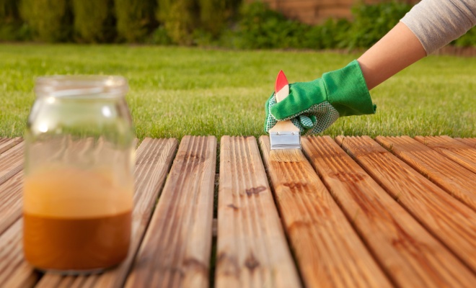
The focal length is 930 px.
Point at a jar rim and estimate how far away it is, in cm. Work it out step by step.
Location: (81, 86)
Opposite edges: (34, 86), (128, 86)
Apparent size = 128 - 34 = 94 px
True size ≈ 9.0 cm
Distance from the camera = focal length × true size / apparent size = 930 × 9.0 / 94 = 89.0 cm
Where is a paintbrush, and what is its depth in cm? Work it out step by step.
Location: (284, 129)
Opposite edges: (280, 70), (286, 161)
Apparent size = √((286 - 280)² + (161 - 70)²) = 91 px
True size ≈ 13.7 cm
Distance from the camera = focal length × true size / apparent size = 930 × 13.7 / 91 = 140.0 cm
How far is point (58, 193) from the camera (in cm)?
90.0
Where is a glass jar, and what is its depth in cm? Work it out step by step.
Location: (78, 175)
Opposite edges: (73, 273), (82, 77)
Apparent size = √((82 - 73)² + (273 - 77)²) = 196 px
True size ≈ 19.2 cm
Distance from the camera = focal length × true size / apparent size = 930 × 19.2 / 196 = 91.1 cm
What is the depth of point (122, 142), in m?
0.923
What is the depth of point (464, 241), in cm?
100.7
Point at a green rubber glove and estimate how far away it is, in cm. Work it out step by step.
Location: (322, 100)
Opposite edges: (266, 119), (366, 87)
Apparent size = √((366 - 266)² + (119 - 87)²) = 105 px
True size ≈ 15.5 cm
Distance from the camera = focal length × true size / apparent size = 930 × 15.5 / 105 = 137.3 cm
